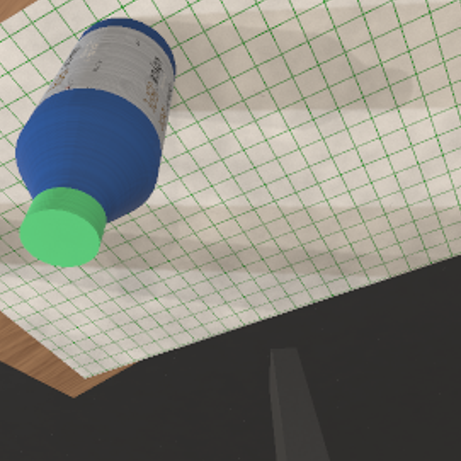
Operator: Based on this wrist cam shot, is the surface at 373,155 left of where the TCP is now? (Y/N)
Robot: N
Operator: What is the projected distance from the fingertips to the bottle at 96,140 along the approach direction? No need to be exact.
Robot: about 10 cm
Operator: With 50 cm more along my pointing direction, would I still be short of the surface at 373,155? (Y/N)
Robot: N
